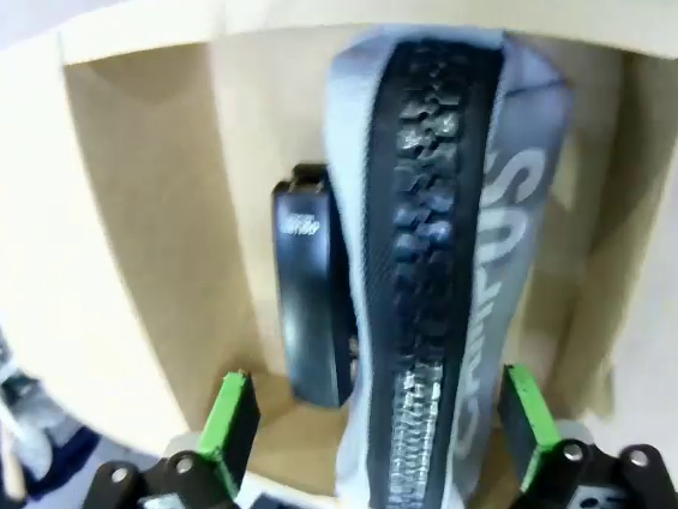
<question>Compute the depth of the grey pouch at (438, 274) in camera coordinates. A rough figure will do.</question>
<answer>The depth is 4 in.</answer>
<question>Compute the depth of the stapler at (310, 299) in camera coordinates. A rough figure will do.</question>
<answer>The depth is 7 in.</answer>
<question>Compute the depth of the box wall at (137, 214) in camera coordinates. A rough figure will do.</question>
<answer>The depth is 7 in.</answer>
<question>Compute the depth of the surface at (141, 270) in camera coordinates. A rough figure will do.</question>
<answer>The depth is 7 in.</answer>
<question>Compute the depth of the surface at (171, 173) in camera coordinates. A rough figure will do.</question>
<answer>The depth is 7 in.</answer>
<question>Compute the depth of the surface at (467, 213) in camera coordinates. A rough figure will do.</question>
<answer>The depth is 4 in.</answer>
